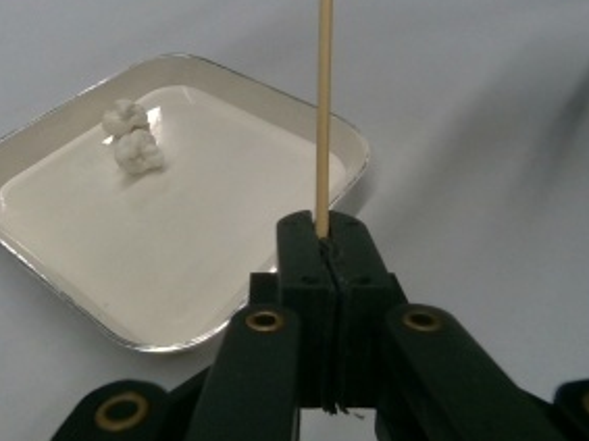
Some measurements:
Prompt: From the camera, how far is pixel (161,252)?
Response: 190 mm

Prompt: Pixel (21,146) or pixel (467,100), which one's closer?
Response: pixel (21,146)

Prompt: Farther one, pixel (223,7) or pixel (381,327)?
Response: pixel (223,7)

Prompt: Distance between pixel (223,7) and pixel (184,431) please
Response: 349 mm

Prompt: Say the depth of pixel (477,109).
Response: 275 mm

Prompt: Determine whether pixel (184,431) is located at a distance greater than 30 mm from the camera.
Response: yes

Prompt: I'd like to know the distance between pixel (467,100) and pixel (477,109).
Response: 9 mm

